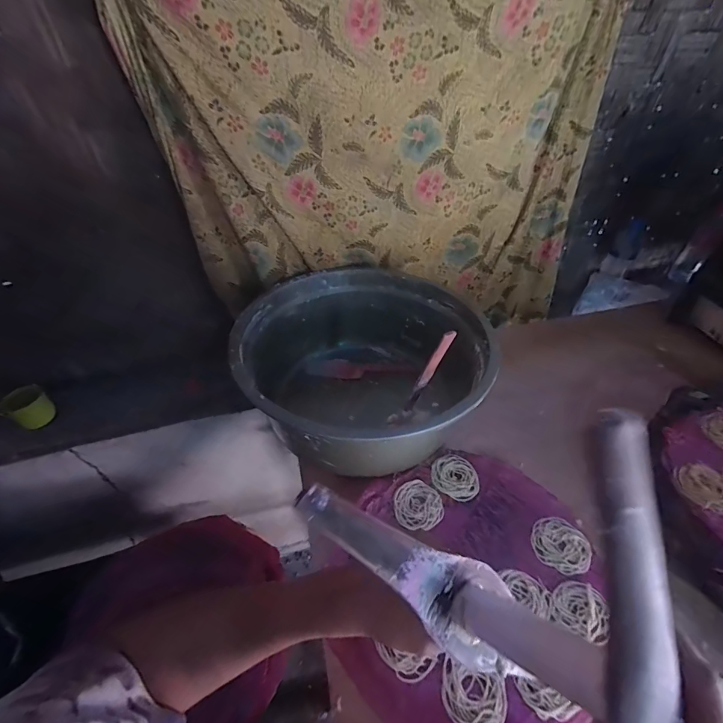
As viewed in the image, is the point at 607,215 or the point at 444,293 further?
the point at 607,215

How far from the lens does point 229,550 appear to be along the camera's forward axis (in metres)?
0.949

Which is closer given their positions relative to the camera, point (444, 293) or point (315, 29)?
point (315, 29)

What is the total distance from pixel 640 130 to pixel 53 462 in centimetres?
153.8

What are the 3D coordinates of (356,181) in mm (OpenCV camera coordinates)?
(-9, -312, 670)

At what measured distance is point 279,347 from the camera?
743 mm

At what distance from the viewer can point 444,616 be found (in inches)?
10.35

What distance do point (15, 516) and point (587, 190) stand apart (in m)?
1.567

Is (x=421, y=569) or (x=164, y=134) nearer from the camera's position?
(x=421, y=569)

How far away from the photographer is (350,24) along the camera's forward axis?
526mm

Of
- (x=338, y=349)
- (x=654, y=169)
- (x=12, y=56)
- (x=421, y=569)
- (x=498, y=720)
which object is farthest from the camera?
(x=654, y=169)

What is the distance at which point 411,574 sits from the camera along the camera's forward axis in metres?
0.255

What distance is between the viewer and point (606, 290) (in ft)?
3.538

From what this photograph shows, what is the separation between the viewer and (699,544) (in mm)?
481

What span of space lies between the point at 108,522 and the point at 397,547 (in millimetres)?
1140

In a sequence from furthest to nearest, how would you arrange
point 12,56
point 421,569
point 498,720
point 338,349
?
point 338,349, point 12,56, point 498,720, point 421,569

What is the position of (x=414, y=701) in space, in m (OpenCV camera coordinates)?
(0.058, 0.372, 0.423)

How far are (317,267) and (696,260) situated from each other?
45.74 inches

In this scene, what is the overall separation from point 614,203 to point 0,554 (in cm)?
174.2

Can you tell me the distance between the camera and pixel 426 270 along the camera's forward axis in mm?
862

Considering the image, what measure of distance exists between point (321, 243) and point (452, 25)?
14.86 inches

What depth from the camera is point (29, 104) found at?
0.546 metres

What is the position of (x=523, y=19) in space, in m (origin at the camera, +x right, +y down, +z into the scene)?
(0.242, -0.512, 0.578)
